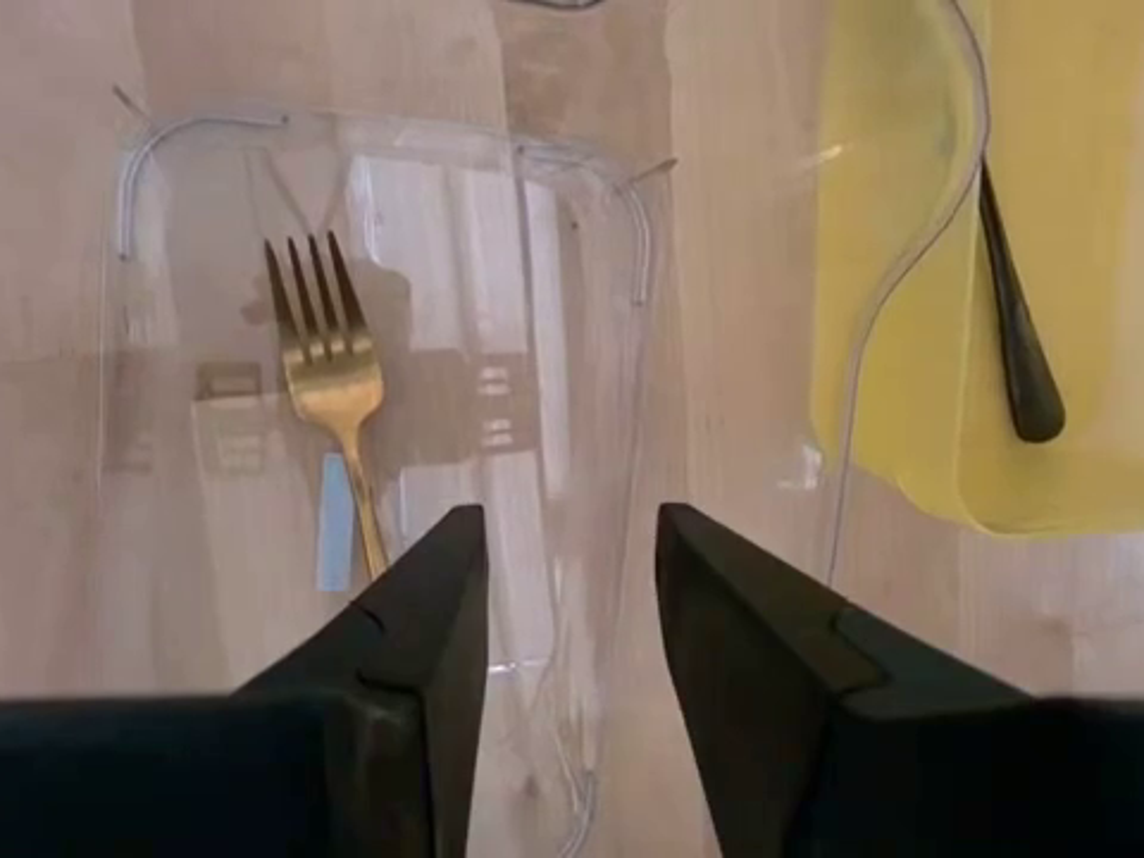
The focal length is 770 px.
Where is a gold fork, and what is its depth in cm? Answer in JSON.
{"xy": [334, 380], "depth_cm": 20.3}
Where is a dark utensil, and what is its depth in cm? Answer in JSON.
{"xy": [1037, 413], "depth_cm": 25.0}
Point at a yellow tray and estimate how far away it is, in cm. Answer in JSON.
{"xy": [1118, 72], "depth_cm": 24.4}
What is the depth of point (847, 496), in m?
0.245
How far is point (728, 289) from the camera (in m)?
0.228
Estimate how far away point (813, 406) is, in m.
0.239
